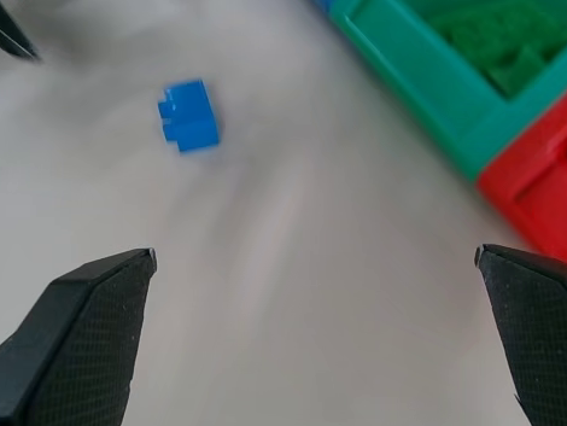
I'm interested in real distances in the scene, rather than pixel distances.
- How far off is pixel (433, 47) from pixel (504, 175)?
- 6.2 centimeters
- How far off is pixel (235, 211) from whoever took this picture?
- 21.0 centimeters
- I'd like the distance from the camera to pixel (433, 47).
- 19.3 centimeters
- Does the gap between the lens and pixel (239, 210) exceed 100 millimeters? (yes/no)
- Yes
